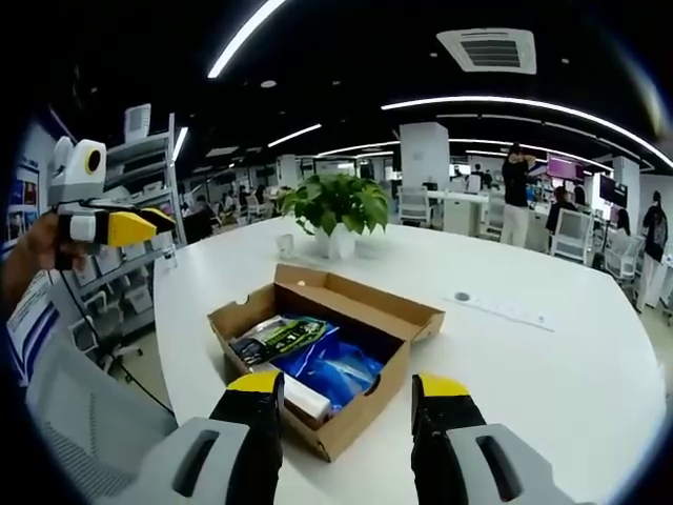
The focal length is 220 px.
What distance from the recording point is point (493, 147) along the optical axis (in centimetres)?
461.7

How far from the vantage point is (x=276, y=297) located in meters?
0.431

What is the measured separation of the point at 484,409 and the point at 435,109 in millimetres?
5517

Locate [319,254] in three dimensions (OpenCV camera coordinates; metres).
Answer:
(-0.102, -0.063, 0.845)

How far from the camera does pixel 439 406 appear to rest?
2.76 inches

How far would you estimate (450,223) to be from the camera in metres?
2.831

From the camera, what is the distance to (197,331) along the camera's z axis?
0.422 metres

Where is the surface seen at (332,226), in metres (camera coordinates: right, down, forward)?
(-0.037, -0.125, 0.627)

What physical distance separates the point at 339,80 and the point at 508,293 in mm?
3328

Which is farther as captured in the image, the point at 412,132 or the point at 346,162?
the point at 346,162

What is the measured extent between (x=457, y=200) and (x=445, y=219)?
13.20 inches

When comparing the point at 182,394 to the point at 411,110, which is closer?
the point at 182,394

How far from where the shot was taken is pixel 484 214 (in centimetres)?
275.9

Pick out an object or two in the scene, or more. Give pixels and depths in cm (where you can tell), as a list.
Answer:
- potted green plant (337,203): 66.1 cm
- green-and-black packet (279,336): 32.8 cm
- white table (536,369)
- open-topped cardboard shoe box (363,297): 47.5 cm
- flat socket strip (503,309): 41.2 cm
- grey mesh chair (75,415)

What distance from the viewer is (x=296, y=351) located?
278 mm

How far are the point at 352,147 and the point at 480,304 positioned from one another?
594.0 cm

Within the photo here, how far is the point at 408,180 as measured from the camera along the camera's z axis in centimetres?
505.4

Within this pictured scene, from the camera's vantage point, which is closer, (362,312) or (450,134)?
(362,312)
